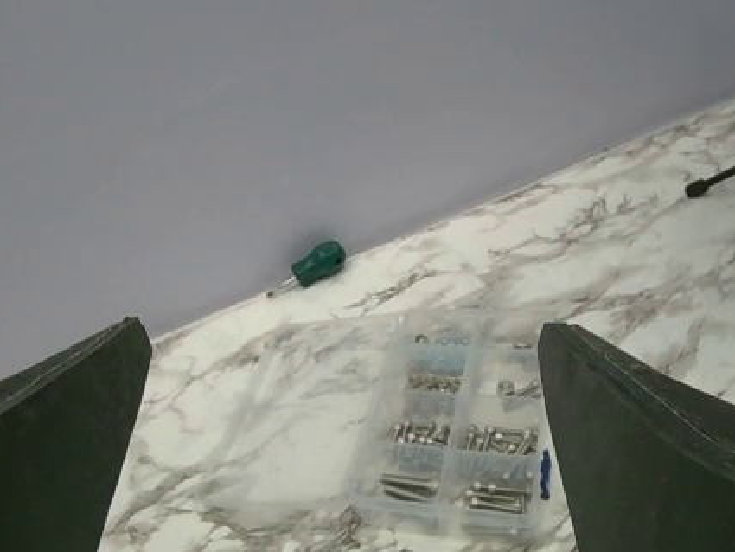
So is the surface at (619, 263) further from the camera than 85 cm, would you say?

No

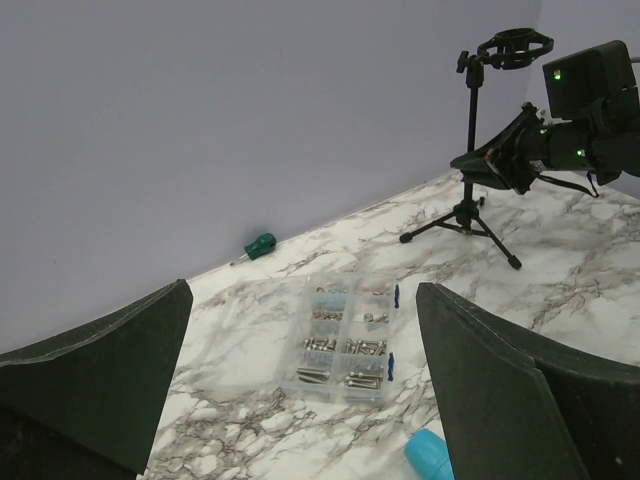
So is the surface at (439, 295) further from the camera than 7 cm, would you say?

Yes

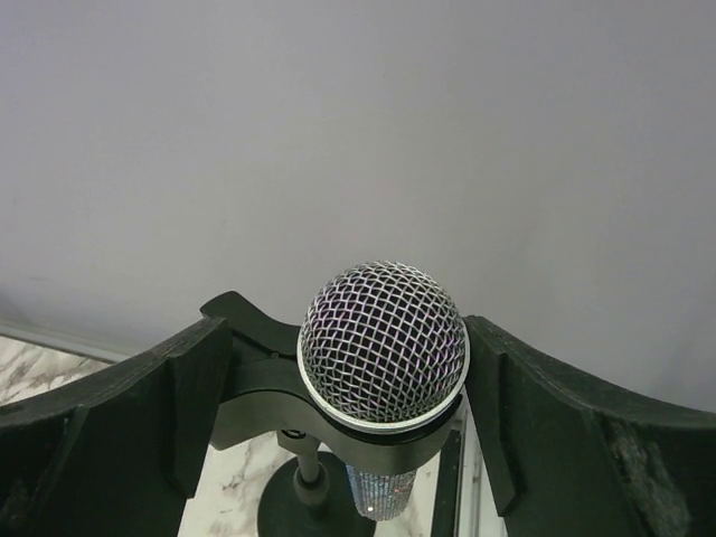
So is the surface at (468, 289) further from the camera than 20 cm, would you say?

Yes

